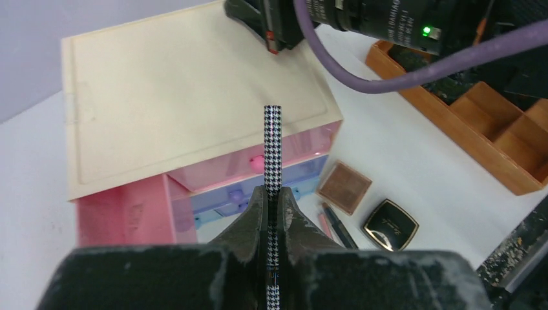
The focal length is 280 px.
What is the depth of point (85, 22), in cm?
48.3
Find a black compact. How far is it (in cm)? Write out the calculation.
Position in the image: (391, 227)
Endpoints: (372, 212), (409, 241)
Apparent size = √((409 - 372)² + (241 - 212)²) = 47 px
Actual size ≈ 6.6 cm
Depth = focal length · actual size / apparent size = 280 · 6.6 / 47 = 39.3 cm
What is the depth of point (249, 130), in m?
0.235
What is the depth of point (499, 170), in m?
0.440
